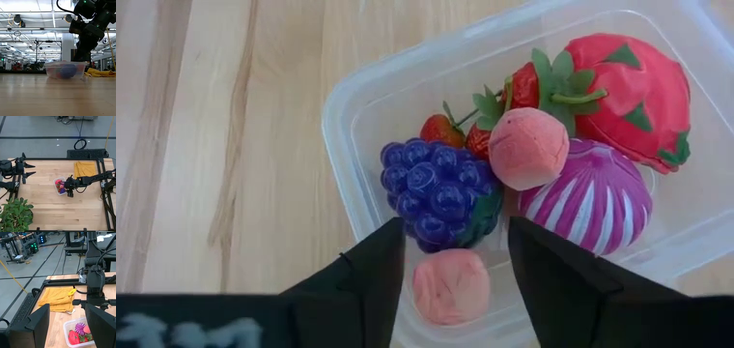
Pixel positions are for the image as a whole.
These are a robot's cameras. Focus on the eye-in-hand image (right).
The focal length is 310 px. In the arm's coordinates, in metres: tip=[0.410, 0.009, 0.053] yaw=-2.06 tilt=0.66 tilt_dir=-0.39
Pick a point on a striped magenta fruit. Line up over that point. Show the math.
Striped magenta fruit: pixel (595, 197)
Where the gripper would land: (455, 232)
Offset right in the picture ≈ 0.053 m
Offset up in the picture ≈ 0.013 m
Picture right, in the arm's axes = (cos(yaw), sin(yaw)) = (cos(-2.06), sin(-2.06)) = (-0.470, -0.883)
Picture up, in the arm's axes = (-sin(yaw), cos(yaw)) = (0.883, -0.470)
Move = offset right · picture right + offset up · picture up = 0.053 · (-0.470, -0.883) + 0.013 · (0.883, -0.470) = (-0.013, -0.053) m
Target = tip + move = (0.410, 0.009) + (-0.013, -0.053) = (0.397, -0.044) m
Length of the move = √((-0.013)² + (-0.053)²) = 0.055 m
Lined up already (within 0.02 m)? 0.055 ≥ 0.02, so no
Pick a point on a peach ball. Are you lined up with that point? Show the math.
Peach ball: pixel (527, 146)
Where the gripper would land: (455, 232)
Offset right in the picture ≈ 0.027 m
Offset up in the picture ≈ 0.030 m
Picture right, in the arm's axes = (cos(yaw), sin(yaw)) = (cos(-2.06), sin(-2.06)) = (-0.470, -0.883)
Picture up, in the arm's axes = (-sin(yaw), cos(yaw)) = (0.883, -0.470)
Move = offset right · picture right + offset up · picture up = 0.027 · (-0.470, -0.883) + 0.030 · (0.883, -0.470) = (0.014, -0.038) m
Target = tip + move = (0.410, 0.009) + (0.014, -0.038) = (0.424, -0.029) m
Length of the move = √(0.014² + (-0.038)²) = 0.040 m
Lined up (within 0.02 m)? 0.040 ≥ 0.02, so no
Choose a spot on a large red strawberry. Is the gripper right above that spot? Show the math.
Large red strawberry: pixel (626, 87)
Where the gripper would land: (455, 232)
Offset right in the picture ≈ 0.074 m
Offset up in the picture ≈ 0.060 m
Picture right, in the arm's axes = (cos(yaw), sin(yaw)) = (cos(-2.06), sin(-2.06)) = (-0.470, -0.883)
Picture up, in the arm's axes = (-sin(yaw), cos(yaw)) = (0.883, -0.470)
Move = offset right · picture right + offset up · picture up = 0.074 · (-0.470, -0.883) + 0.060 · (0.883, -0.470) = (0.018, -0.094) m
Target = tip + move = (0.410, 0.009) + (0.018, -0.094) = (0.428, -0.085) m
Length of the move = √(0.018² + (-0.094)²) = 0.096 m
Lined up (within 0.02 m)? 0.096 ≥ 0.02, so no
